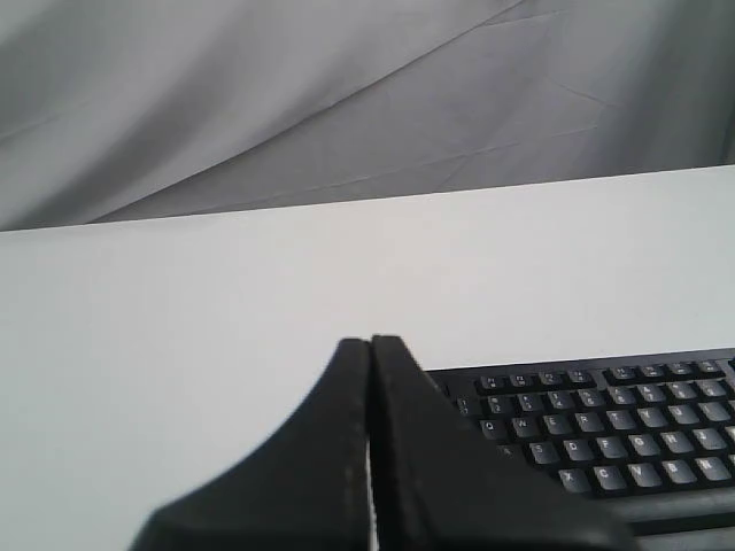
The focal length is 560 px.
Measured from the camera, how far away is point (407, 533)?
0.198 ft

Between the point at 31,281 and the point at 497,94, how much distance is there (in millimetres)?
789

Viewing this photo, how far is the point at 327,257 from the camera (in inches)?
21.43

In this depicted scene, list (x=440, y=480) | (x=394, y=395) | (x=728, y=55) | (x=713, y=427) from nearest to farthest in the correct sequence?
(x=440, y=480) < (x=394, y=395) < (x=713, y=427) < (x=728, y=55)

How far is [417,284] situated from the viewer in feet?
1.633

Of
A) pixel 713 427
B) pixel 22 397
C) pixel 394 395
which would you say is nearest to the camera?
pixel 394 395

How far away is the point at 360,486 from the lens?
6.5cm

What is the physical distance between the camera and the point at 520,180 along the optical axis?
1101 millimetres

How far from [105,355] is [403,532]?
434 mm

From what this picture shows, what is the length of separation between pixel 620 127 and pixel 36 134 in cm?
98.9

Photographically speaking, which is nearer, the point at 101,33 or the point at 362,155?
the point at 101,33

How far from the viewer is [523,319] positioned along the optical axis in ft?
1.475

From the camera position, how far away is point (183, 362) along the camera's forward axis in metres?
0.429

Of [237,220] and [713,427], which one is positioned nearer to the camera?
[713,427]

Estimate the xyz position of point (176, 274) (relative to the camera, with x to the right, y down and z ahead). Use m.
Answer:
(-0.177, 0.023, 0.531)

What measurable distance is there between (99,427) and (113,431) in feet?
0.037

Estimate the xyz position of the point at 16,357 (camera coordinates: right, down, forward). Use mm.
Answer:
(-270, 83, 443)

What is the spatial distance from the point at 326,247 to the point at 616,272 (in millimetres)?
266

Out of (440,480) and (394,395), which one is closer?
(440,480)

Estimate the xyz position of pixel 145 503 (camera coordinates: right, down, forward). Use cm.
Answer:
(-12.5, 14.4, 32.5)

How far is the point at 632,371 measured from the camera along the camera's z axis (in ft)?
1.193

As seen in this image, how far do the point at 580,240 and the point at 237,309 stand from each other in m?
0.327

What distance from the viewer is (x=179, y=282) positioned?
1.707ft
